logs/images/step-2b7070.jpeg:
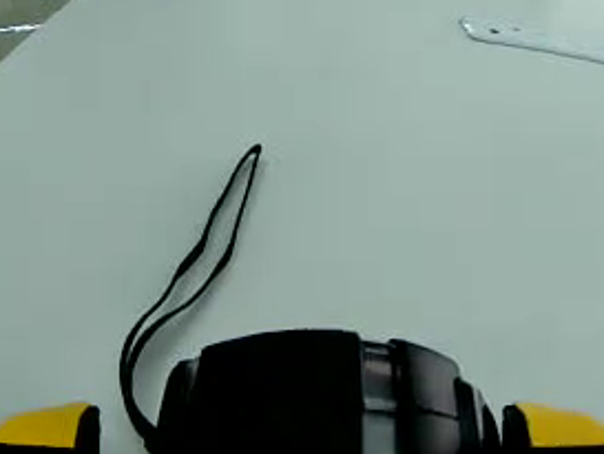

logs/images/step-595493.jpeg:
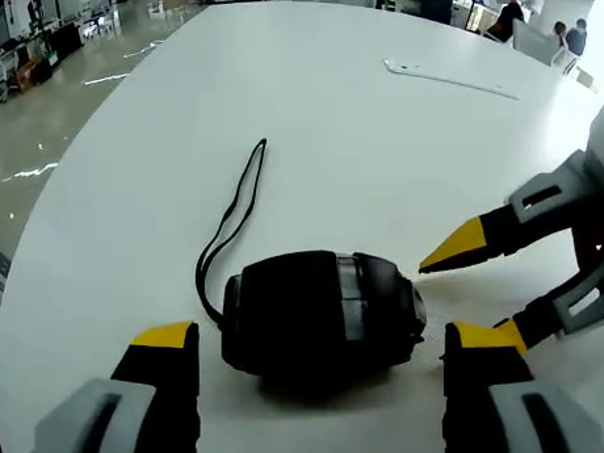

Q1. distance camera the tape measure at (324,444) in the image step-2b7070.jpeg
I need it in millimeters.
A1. 79

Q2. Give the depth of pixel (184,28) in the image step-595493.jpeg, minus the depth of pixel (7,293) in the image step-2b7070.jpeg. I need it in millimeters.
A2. 331

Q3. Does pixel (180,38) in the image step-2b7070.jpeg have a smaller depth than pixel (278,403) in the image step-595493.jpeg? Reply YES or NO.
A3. NO.

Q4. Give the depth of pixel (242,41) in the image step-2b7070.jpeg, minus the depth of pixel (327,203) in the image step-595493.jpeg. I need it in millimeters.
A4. 157

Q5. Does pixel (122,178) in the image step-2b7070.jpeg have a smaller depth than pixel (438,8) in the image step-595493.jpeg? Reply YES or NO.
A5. YES.

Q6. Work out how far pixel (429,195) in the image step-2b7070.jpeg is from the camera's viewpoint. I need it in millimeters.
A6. 253

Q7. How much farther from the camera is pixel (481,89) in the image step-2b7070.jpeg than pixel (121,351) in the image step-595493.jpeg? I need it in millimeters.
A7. 193

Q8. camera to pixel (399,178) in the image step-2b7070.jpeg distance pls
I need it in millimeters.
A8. 261

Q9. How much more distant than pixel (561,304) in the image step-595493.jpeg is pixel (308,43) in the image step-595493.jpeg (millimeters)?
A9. 348

